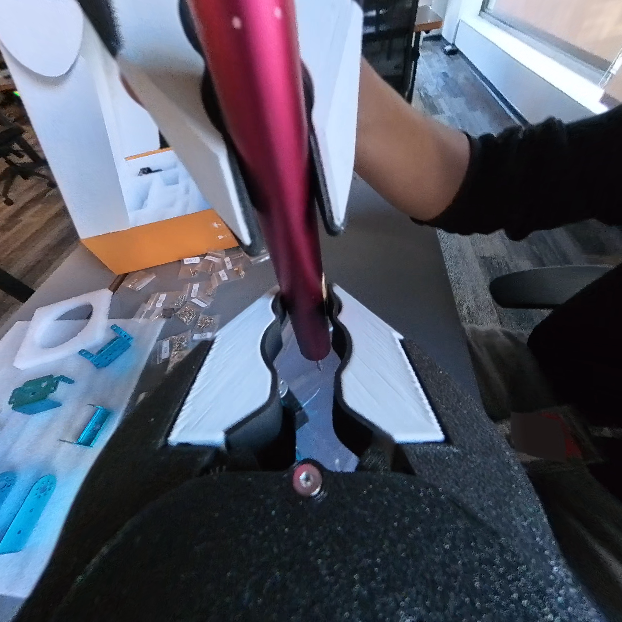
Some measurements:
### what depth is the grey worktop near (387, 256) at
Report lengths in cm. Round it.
45cm

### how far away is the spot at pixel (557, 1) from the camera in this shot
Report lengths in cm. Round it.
207cm

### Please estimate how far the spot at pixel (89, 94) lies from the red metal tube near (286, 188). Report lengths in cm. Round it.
41cm

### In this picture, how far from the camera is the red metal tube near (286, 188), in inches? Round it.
3in

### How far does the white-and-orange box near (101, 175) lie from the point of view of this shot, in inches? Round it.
15in

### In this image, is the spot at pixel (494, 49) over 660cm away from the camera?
no

